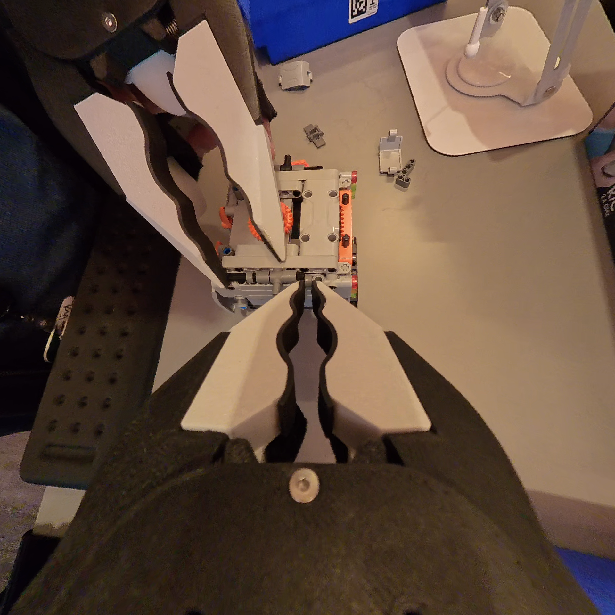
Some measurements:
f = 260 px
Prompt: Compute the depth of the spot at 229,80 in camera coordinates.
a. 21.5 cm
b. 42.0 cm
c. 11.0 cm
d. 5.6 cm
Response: c.

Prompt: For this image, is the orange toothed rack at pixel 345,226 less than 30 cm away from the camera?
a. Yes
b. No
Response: a.

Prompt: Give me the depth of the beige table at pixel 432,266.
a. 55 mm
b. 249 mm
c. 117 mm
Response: b.

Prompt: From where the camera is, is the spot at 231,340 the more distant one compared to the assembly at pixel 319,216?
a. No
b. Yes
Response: a.

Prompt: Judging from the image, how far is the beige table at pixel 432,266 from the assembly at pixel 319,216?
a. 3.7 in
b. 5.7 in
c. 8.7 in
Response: b.

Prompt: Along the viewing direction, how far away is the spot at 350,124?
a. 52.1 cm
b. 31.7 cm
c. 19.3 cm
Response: b.

